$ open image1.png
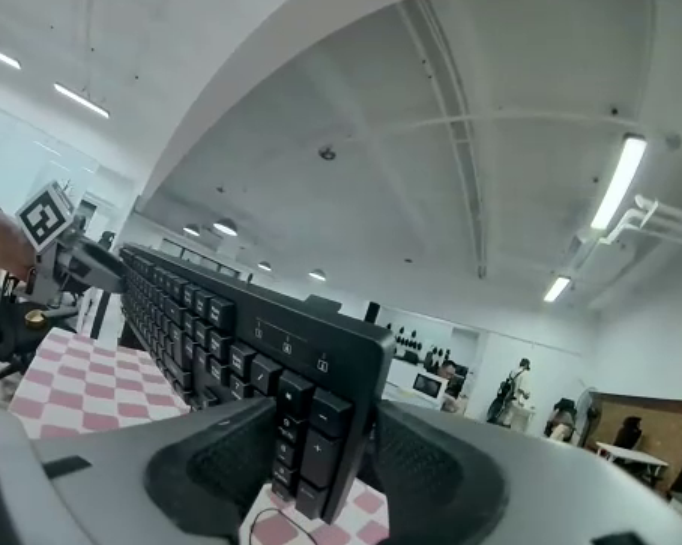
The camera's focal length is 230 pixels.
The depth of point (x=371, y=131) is 2.77m.
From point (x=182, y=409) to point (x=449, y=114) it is 3.08m.
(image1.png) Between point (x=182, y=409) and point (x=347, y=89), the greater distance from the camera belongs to point (x=347, y=89).
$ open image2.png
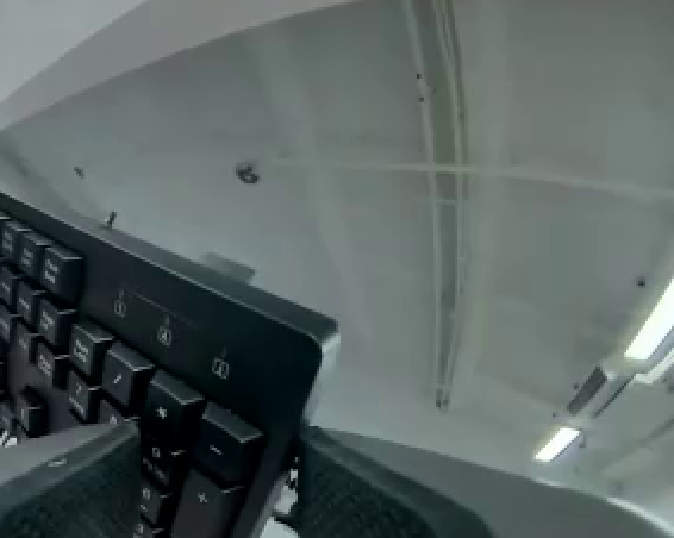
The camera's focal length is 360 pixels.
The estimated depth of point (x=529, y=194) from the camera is 2.56m.
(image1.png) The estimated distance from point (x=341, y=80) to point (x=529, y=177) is 2.52m.
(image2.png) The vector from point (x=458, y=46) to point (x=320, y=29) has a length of 0.94m.
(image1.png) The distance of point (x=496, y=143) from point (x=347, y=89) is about 1.78m.
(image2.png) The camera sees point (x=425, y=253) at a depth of 3.55m.
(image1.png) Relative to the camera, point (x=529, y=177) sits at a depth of 2.34m.
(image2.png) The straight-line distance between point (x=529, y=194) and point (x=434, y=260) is 1.18m.
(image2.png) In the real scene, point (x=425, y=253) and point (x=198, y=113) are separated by 2.63m, point to point.
